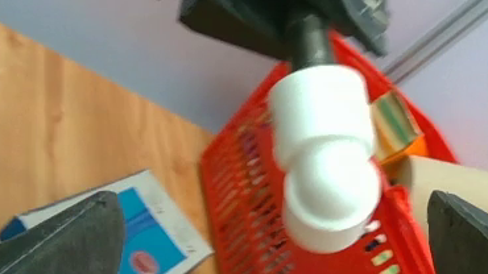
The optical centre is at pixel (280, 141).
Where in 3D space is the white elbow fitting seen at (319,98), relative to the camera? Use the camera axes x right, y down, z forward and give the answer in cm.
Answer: (1.4, -1.6, 20.4)
